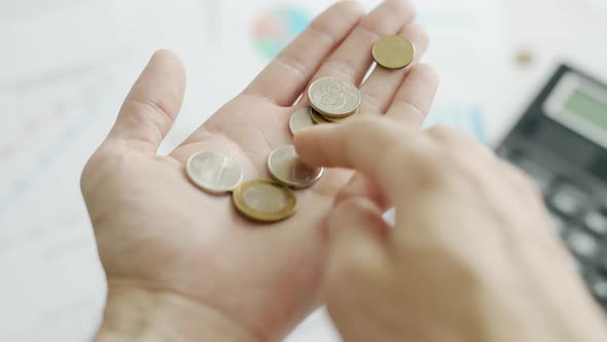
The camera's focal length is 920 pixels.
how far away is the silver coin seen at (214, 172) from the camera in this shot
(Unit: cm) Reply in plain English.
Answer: About 37.9 cm.
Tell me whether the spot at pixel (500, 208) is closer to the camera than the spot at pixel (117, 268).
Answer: yep
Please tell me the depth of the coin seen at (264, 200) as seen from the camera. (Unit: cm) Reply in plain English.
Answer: The depth is 37.5 cm.
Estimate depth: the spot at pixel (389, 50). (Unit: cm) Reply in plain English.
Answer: About 43.8 cm.
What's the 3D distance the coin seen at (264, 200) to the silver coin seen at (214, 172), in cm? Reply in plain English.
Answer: 2.4 cm or so.
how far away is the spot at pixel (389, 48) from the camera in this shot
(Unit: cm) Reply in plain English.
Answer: I'd say 43.9 cm.
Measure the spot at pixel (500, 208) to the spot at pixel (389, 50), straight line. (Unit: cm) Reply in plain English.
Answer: Just about 15.6 cm.
